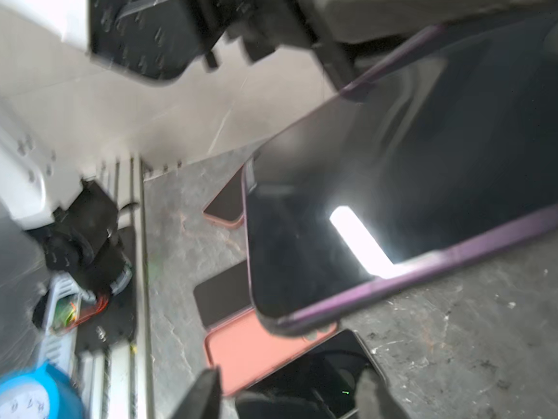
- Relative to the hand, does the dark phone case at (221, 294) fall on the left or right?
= left
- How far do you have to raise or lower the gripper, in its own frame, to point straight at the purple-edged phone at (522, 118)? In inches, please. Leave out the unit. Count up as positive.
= 2.7
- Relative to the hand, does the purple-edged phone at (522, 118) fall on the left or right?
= right
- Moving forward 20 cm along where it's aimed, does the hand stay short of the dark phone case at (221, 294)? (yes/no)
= yes
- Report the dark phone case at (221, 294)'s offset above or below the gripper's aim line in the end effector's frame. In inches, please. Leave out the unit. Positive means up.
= -8.1
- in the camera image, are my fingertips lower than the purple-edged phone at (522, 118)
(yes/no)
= yes
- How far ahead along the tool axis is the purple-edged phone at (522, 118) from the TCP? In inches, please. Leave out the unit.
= 0.7
